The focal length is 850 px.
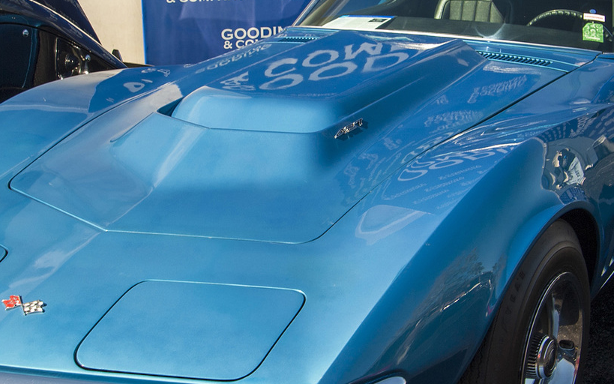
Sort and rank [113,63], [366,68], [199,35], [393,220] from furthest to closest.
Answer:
[199,35], [113,63], [366,68], [393,220]

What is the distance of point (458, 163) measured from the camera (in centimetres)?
202

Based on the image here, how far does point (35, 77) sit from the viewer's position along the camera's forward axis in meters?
3.70

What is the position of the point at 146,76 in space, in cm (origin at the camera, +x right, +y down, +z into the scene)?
(-57, -41, 305)

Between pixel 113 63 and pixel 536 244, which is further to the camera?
pixel 113 63

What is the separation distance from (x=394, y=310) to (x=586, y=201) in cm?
81

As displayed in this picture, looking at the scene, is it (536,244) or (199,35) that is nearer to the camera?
(536,244)

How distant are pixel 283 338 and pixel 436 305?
32cm

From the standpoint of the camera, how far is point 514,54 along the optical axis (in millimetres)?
2860

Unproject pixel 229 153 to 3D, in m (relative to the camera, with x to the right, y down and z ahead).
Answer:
(-0.20, -0.10, 2.20)

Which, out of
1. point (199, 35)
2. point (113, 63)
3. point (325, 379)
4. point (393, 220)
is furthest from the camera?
point (199, 35)

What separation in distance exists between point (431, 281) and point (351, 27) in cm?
171

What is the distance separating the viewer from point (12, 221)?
6.92 ft

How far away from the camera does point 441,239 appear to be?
5.81 ft

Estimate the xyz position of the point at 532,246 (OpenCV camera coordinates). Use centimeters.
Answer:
(53, 13, 197)

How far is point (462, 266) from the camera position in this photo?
5.81 ft

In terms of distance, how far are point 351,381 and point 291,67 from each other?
132cm

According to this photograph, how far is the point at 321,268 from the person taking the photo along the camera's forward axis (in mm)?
1769

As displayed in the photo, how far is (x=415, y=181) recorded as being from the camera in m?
1.99

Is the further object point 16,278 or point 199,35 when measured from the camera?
point 199,35

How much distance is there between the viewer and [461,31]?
3051 millimetres

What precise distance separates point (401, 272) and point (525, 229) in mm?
390

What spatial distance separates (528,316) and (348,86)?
0.86 m
